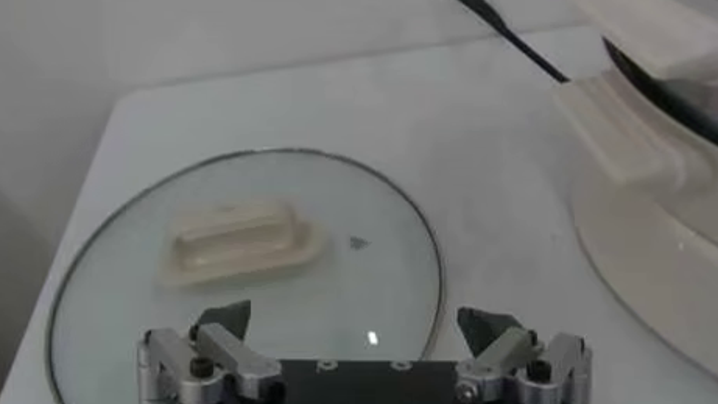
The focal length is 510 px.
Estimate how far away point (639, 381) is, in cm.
28.9
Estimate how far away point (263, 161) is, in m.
0.457
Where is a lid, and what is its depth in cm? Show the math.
Position in the image: (348, 308)
Edge pixels: (49, 371), (419, 213)
Apparent span = √((419 − 49)² + (371 − 213)²) = 402 px
Actual span ≈ 27.8 cm
Depth = focal length × actual span / apparent span = 510 × 27.8 / 402 = 35.3 cm
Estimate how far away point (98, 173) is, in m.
0.480
